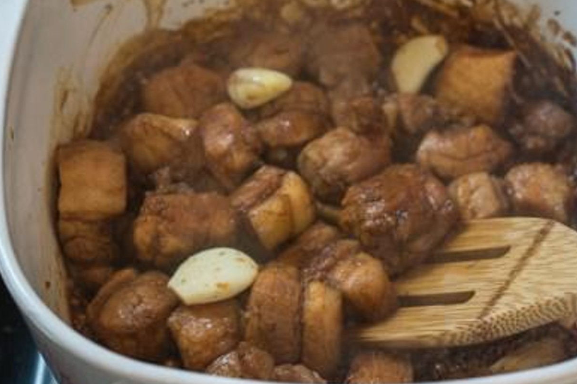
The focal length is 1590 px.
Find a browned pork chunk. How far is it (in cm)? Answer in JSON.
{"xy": [398, 216], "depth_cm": 51.0}
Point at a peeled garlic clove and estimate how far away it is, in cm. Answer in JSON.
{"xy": [213, 275], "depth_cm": 49.5}
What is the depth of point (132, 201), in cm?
53.4
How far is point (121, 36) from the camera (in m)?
0.555
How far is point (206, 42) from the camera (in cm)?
57.9
